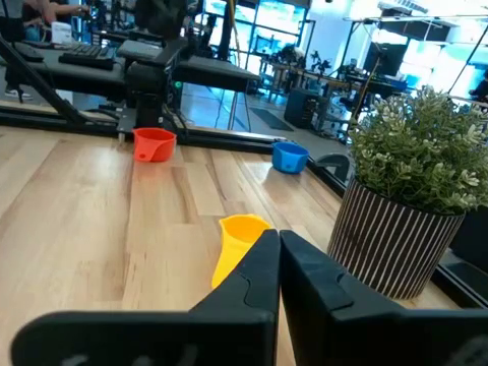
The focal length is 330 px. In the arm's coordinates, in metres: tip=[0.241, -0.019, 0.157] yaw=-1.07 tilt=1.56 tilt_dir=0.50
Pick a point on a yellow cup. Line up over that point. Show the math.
Yellow cup: pixel (234, 244)
Spot straight below the gripper: below the image
Offset right in the image: about -0.001 m
Offset up in the image: about 0.221 m
Image right, in the arm's axes = (cos(yaw), sin(yaw)) = (cos(-1.07), sin(-1.07)) = (0.480, -0.877)
Image up, in the arm's axes = (-sin(yaw), cos(yaw)) = (0.877, 0.480)
Move = offset right * image right + offset up * image up = -0.001 * (0.480, -0.877) + 0.221 * (0.877, 0.480) = (0.193, 0.107) m
Goal = tip + move = (0.241, -0.019) + (0.193, 0.107) = (0.434, 0.088) m
Length of the move = sqrt(0.193^2 + 0.107^2) = 0.221 m
Lined up already (within 0.02 m)? 0.221 >= 0.02, so no
